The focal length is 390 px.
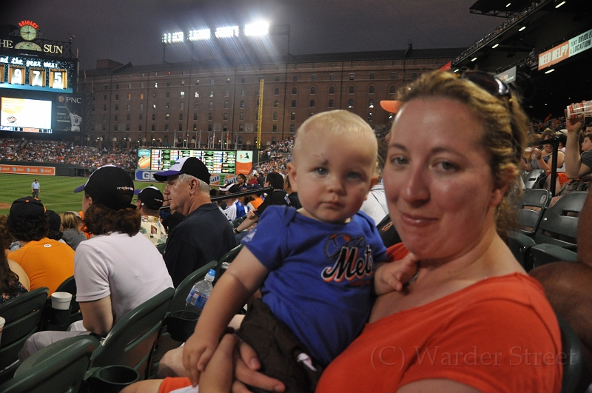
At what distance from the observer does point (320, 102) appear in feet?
225

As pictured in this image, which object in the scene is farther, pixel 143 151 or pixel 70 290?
pixel 143 151

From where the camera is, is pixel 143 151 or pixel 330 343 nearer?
pixel 330 343

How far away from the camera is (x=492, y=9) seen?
35.4 m

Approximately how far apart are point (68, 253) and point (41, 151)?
6684 centimetres

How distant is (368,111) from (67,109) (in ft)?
150

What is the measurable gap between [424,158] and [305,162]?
1.88 ft

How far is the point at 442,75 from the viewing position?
120 centimetres

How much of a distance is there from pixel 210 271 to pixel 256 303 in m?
1.48

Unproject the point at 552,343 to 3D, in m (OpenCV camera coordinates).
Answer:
(0.60, 0.34, 0.90)

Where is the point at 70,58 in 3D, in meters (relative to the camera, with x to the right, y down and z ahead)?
(-30.37, -18.65, 52.34)

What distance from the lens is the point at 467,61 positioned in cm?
3578

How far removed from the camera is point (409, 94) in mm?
1247

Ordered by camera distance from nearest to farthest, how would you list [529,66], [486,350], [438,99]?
[486,350]
[438,99]
[529,66]

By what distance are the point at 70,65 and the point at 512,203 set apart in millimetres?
61847

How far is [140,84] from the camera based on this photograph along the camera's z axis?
7944cm

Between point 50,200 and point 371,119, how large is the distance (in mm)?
51997

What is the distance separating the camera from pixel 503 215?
1.37m

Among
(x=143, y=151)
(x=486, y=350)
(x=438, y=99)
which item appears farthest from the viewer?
(x=143, y=151)

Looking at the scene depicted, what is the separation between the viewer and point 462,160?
3.39ft

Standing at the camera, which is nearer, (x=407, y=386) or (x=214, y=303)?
(x=407, y=386)

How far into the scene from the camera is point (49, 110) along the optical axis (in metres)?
52.8

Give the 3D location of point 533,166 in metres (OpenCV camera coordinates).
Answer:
(5.30, -0.66, 8.69)
